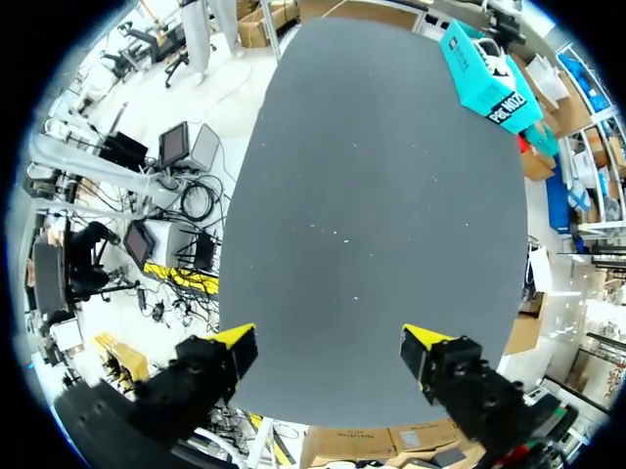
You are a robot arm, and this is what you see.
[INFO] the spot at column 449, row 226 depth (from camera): 33.9 cm
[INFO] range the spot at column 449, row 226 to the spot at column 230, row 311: 44.0 cm
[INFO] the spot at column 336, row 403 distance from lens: 33.9 cm
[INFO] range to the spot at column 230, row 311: 33.9 cm
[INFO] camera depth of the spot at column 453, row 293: 33.9 cm
